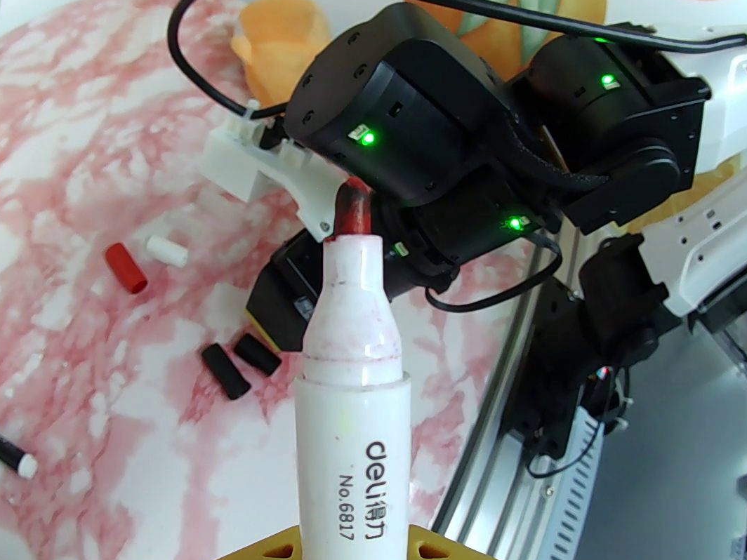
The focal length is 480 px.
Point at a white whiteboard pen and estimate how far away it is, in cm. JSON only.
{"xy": [353, 389], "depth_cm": 5.9}
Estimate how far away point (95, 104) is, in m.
0.379
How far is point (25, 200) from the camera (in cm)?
30.4
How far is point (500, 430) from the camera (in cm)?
36.7
